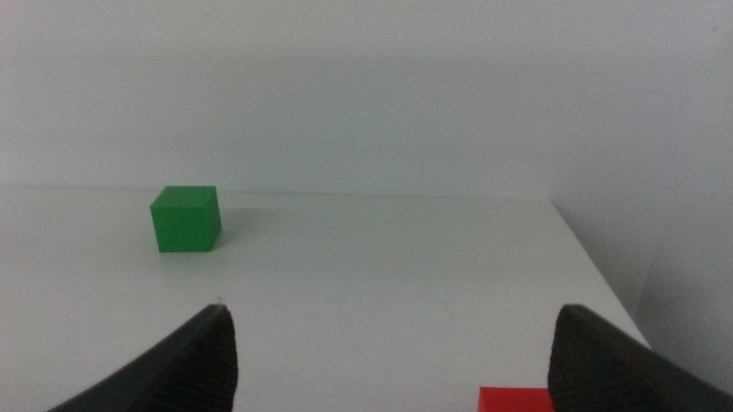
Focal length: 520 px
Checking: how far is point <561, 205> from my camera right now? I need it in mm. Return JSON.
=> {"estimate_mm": 664}
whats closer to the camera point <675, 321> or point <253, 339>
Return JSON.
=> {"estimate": "point <253, 339>"}
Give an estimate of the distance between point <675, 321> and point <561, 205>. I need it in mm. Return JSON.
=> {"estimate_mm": 194}
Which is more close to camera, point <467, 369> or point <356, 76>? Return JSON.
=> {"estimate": "point <467, 369>"}
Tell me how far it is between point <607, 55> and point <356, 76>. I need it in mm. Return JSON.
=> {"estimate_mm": 281}
